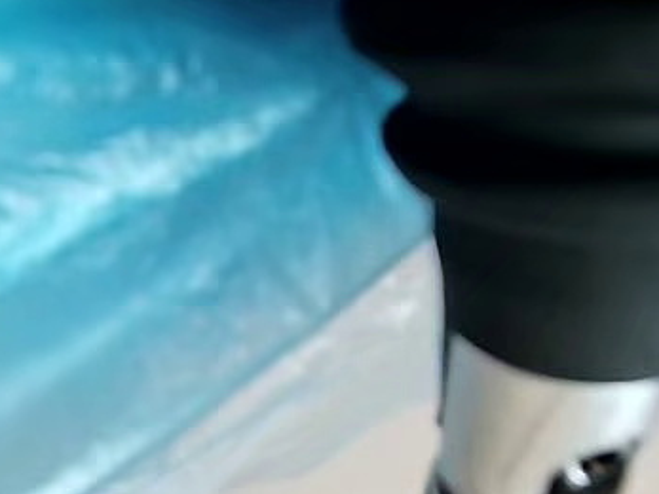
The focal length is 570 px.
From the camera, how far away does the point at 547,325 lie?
104 mm

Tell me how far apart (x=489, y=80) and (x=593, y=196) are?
0.069 feet

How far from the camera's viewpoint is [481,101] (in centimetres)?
8.8

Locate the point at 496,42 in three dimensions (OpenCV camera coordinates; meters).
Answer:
(0.022, -0.027, 0.086)

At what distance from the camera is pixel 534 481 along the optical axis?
0.129 metres

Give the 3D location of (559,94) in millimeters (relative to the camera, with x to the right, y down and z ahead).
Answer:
(30, -20, 85)

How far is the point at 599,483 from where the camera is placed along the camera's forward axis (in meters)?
0.135

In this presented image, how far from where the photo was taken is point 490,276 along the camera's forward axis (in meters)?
0.104

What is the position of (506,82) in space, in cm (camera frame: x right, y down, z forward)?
(2.3, -2.2, 8.6)

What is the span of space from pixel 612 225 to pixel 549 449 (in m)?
0.057

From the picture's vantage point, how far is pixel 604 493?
140mm

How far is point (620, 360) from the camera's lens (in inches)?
4.23

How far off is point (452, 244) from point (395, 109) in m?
0.026

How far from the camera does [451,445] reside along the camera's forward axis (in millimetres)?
137

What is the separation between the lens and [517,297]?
102 mm

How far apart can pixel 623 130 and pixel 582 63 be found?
1.0cm
